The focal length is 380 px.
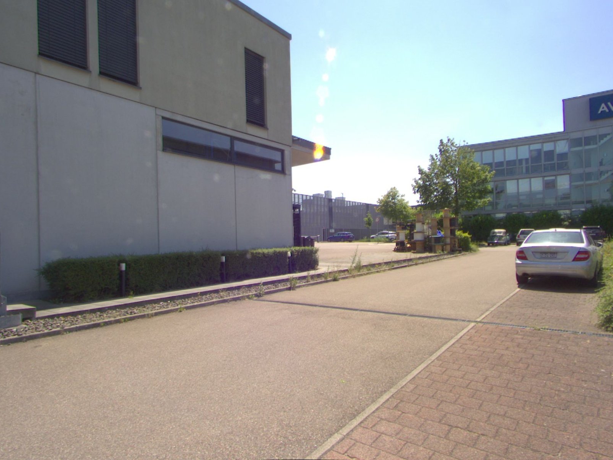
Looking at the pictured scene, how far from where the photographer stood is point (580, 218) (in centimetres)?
3639

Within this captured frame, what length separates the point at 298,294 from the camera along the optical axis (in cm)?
981

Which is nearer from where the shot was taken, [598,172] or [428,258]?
[428,258]

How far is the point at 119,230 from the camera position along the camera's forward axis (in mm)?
9588

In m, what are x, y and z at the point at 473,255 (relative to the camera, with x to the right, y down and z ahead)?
(10.64, 1.60, 24.19)

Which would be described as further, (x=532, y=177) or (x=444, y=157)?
(x=532, y=177)

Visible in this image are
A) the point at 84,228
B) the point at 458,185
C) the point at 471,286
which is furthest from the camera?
the point at 458,185

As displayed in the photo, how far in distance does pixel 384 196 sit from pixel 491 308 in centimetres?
4243

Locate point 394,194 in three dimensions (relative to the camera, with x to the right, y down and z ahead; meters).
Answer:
(11.15, -4.31, 48.02)

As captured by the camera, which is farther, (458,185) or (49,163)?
(458,185)

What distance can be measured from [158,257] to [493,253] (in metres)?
22.9

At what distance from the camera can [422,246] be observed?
26.3 metres

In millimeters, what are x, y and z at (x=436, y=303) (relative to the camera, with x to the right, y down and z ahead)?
(2740, 1496, 7941)

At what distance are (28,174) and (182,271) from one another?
390 centimetres

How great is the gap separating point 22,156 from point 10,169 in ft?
1.19

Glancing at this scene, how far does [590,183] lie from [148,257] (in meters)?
45.6

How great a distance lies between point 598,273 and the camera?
935cm

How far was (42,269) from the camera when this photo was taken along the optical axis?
26.1 feet

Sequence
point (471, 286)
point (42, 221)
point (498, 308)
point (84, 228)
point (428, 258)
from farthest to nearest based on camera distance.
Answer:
point (428, 258) > point (471, 286) > point (84, 228) > point (42, 221) > point (498, 308)

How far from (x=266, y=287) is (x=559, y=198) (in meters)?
41.9

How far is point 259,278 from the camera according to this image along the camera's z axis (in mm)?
11839

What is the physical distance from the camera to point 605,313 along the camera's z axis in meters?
5.69

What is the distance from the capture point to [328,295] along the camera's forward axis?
31.1ft
